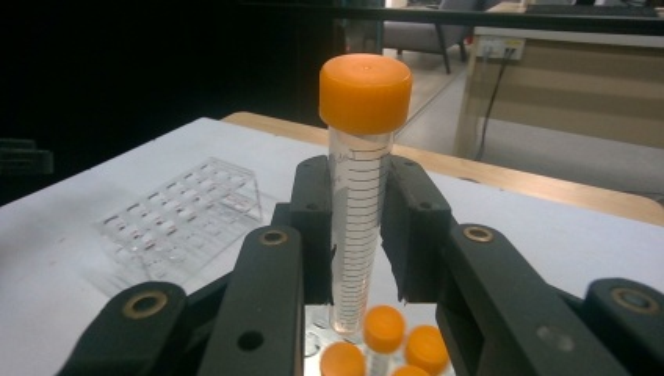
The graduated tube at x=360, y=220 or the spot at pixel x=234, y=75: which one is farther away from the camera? The spot at pixel x=234, y=75.
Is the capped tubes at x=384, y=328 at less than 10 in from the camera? Yes.
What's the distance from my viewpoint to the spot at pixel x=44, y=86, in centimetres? About 90.1 cm.
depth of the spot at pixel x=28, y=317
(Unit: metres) About 0.324 m.
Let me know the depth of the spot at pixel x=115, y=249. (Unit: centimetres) About 35.5 cm.
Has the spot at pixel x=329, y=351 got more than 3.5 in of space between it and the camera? Yes.
